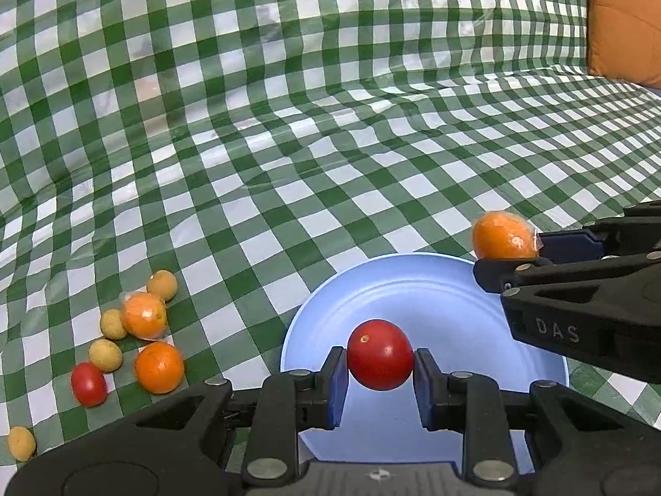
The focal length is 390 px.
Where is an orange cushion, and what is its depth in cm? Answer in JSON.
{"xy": [632, 8], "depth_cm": 73.5}
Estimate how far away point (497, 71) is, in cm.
70.0
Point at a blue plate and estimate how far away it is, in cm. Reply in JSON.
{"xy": [431, 295], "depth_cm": 31.3}
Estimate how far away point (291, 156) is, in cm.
43.8
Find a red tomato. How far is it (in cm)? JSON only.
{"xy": [380, 353], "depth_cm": 14.7}
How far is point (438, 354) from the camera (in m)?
0.28
